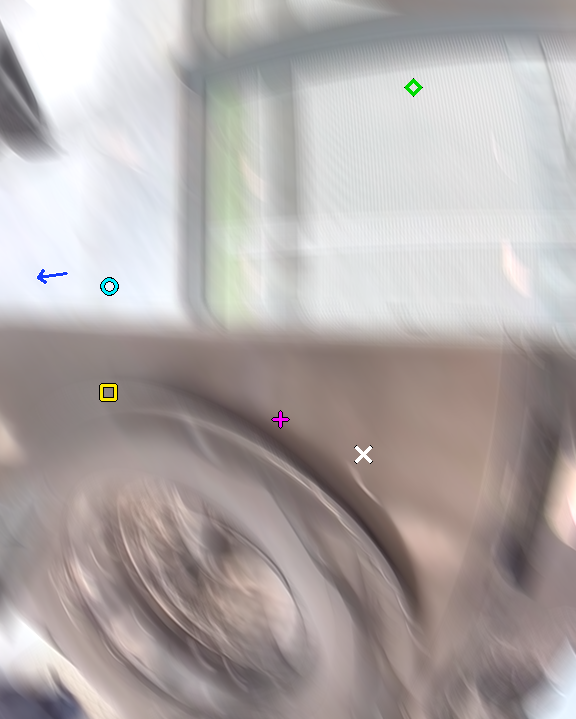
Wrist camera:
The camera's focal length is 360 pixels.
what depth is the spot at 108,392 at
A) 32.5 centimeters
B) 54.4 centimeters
A) 32.5 centimeters
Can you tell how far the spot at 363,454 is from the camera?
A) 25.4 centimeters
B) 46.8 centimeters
A) 25.4 centimeters
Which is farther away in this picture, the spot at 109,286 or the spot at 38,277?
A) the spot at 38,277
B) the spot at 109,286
B) the spot at 109,286
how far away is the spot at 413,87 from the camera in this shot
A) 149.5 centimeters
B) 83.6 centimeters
B) 83.6 centimeters
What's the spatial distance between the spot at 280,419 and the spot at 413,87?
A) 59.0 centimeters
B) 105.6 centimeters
B) 105.6 centimeters
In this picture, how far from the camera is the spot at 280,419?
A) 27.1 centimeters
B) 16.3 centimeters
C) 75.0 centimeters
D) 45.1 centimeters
A) 27.1 centimeters
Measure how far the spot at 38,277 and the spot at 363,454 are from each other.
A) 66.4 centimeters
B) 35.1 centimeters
A) 66.4 centimeters
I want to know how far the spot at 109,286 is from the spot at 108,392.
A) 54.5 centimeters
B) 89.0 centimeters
A) 54.5 centimeters
